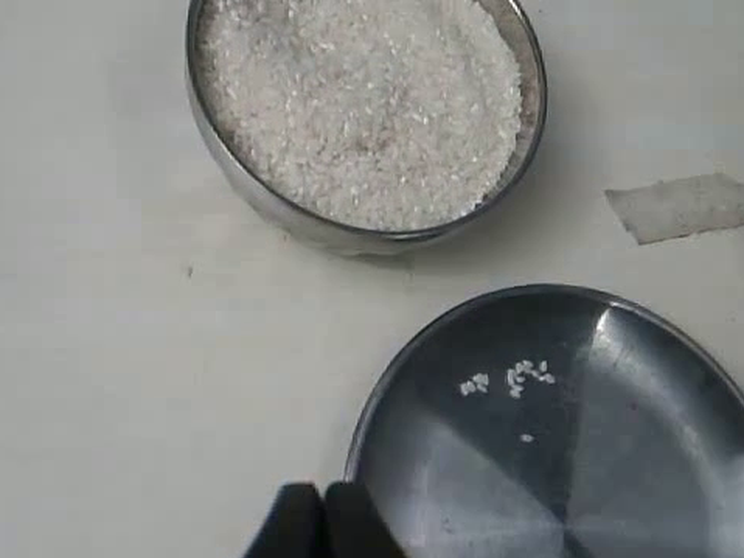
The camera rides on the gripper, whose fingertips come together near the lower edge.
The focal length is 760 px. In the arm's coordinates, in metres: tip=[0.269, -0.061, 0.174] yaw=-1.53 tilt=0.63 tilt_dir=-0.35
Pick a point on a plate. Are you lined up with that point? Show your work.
Plate: pixel (688, 465)
Spot straight below the gripper: (190, 520)
Gap right in the picture ~ 0.216 m
Gap up in the picture ~ 0.024 m
Picture right, in the arm's axes = (cos(yaw), sin(yaw)) = (cos(-1.53), sin(-1.53)) = (0.041, -0.999)
Picture up, in the arm's axes = (-sin(yaw), cos(yaw)) = (0.999, 0.041)
Move = gap right * picture right + gap up * picture up = 0.216 * (0.041, -0.999) + 0.024 * (0.999, 0.041) = (0.033, -0.215) m
Goal = tip + move = (0.269, -0.061) + (0.033, -0.215) = (0.302, -0.276) m
Length of the move = sqrt(0.033**2 + (-0.215)**2) = 0.218 m
Lined up (within 0.02 m)? 0.218 >= 0.02, so no
